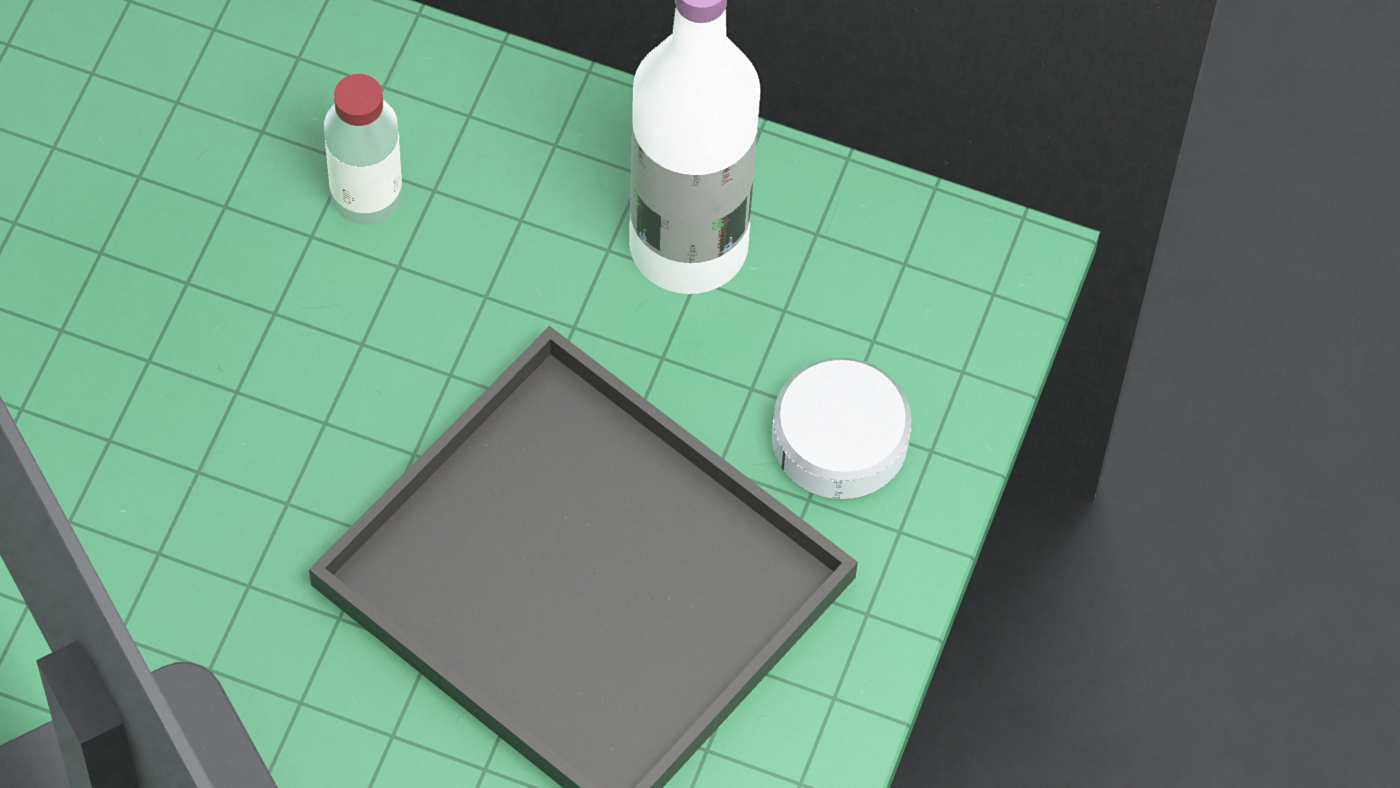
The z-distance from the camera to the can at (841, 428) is 266 cm.
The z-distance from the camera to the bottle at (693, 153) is 259 cm.
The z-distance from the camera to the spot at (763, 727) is 261 cm.
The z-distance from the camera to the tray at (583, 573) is 265 cm.
